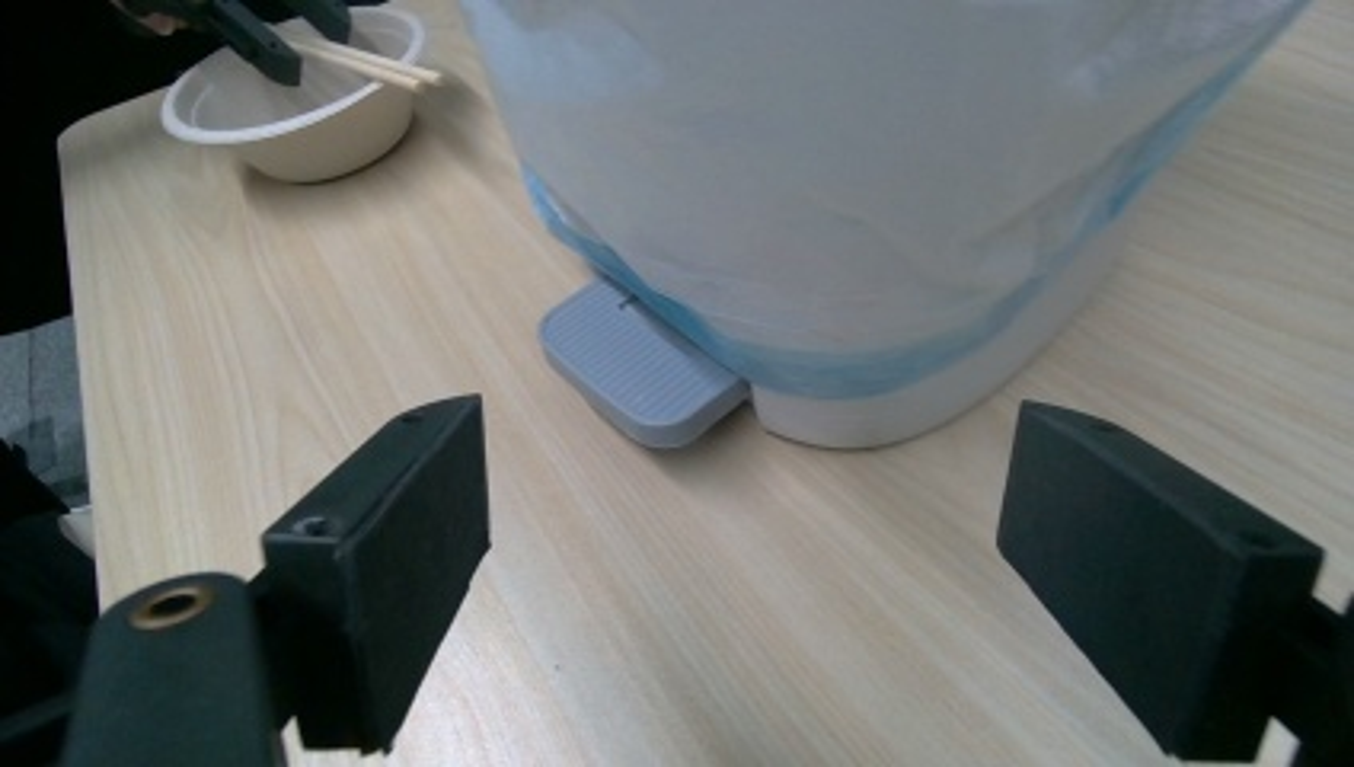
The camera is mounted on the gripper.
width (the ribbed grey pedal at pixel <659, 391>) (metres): 0.033
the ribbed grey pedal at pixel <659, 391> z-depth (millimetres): 196
